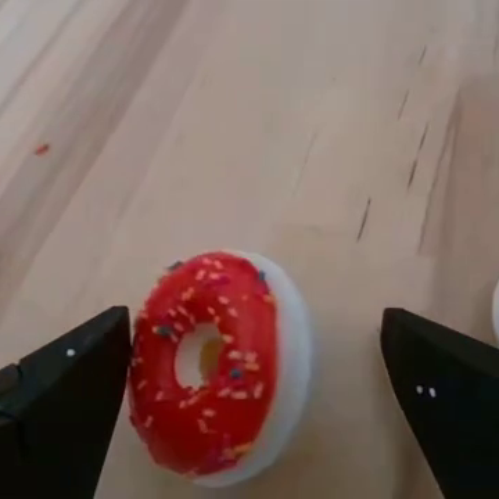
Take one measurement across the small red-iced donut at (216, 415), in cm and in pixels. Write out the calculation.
Actual span ≈ 3.9 cm
Edge pixels: (132, 358), (310, 379)
Apparent span = √((310 − 132)² + (379 − 358)²) = 179 px
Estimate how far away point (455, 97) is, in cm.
14.6
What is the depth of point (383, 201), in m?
0.13
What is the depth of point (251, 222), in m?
0.13
